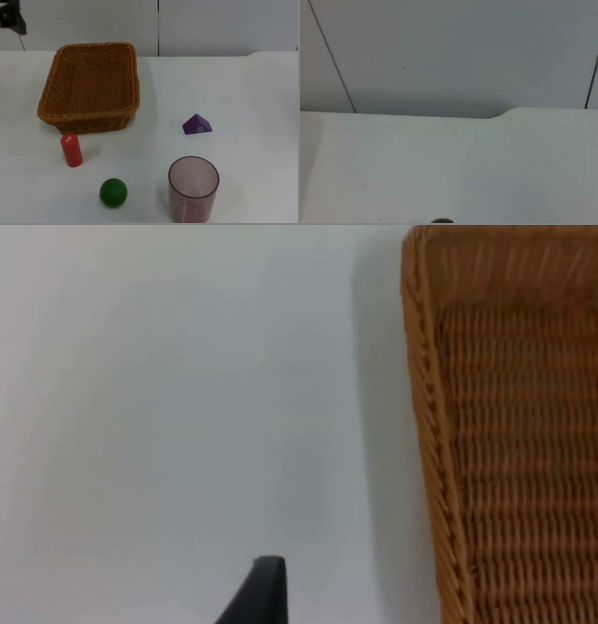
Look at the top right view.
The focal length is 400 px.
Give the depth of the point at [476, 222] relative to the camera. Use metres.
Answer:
Depth: 0.528 metres.
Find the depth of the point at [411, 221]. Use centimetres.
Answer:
Roughly 54.0 centimetres.
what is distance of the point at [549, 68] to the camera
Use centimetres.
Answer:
The point at [549, 68] sits about 58.7 centimetres away.
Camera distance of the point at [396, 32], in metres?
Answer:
Depth: 0.582 metres.
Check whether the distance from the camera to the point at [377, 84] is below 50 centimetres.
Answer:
nope
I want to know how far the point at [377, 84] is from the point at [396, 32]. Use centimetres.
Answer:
Approximately 12.0 centimetres.
